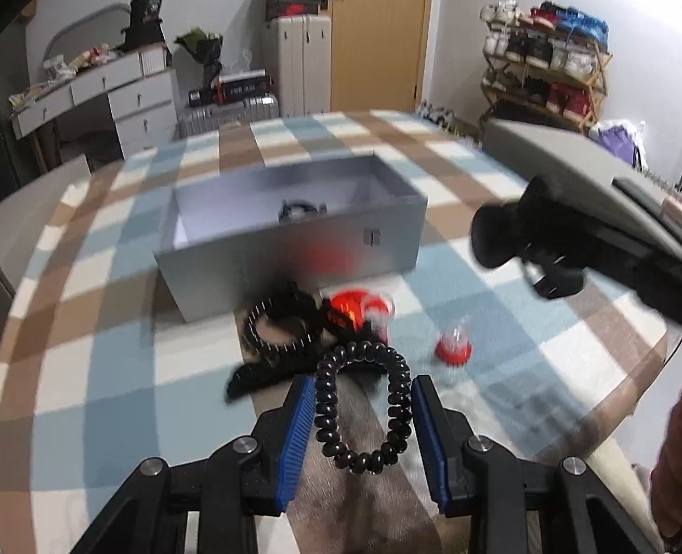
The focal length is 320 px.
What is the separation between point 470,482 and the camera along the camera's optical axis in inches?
2.40

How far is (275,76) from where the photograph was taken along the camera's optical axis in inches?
56.74

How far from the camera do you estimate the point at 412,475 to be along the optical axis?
0.446ft

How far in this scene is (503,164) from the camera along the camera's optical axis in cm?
48.4

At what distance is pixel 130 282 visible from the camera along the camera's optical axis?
0.245 m

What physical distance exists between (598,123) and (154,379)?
1666 mm

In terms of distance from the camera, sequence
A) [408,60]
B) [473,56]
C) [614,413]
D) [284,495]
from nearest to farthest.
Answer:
[284,495], [614,413], [473,56], [408,60]

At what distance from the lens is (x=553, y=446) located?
0.452 feet

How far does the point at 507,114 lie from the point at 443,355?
5.769ft

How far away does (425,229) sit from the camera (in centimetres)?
29.5

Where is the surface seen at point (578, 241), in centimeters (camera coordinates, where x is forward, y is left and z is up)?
(7.6, -7.1, 1.3)

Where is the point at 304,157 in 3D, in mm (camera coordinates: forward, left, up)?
(429, 53, 168)

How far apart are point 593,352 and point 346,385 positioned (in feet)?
0.632

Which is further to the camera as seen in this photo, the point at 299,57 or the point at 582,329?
the point at 299,57

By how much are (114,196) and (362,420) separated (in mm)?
470

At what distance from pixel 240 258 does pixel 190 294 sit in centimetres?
4.4

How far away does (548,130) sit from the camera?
52.2 cm

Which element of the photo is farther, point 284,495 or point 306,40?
point 306,40

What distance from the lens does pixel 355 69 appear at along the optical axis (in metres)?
1.949

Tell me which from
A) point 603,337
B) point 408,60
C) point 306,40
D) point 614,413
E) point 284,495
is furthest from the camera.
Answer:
point 408,60

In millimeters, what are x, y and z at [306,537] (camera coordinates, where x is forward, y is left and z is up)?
(113, 19, -120)

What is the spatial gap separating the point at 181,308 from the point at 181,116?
4.604 ft

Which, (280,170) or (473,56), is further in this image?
(473,56)
